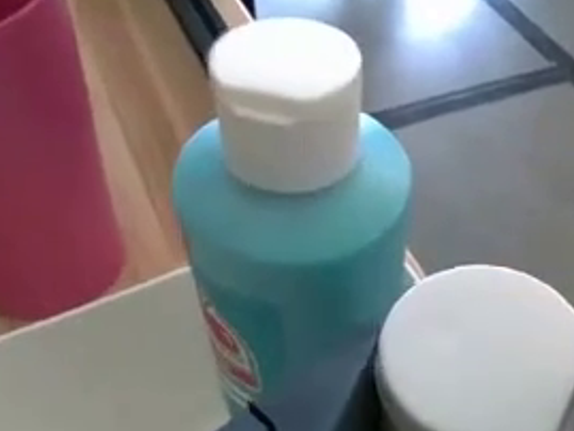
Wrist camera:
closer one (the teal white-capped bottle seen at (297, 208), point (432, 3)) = the teal white-capped bottle seen at (297, 208)
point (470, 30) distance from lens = 195 cm
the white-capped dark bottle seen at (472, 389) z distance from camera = 8 cm
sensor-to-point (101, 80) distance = 40 cm
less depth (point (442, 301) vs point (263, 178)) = point (442, 301)
